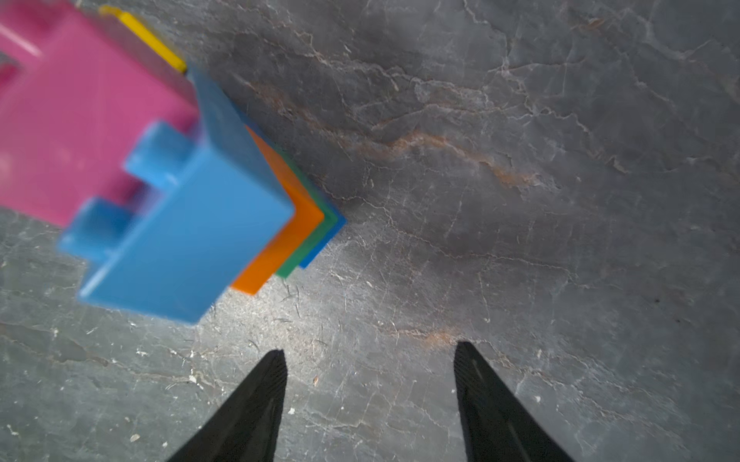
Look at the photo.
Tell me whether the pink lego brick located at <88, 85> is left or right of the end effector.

left

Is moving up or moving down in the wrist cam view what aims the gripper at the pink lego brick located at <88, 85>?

up

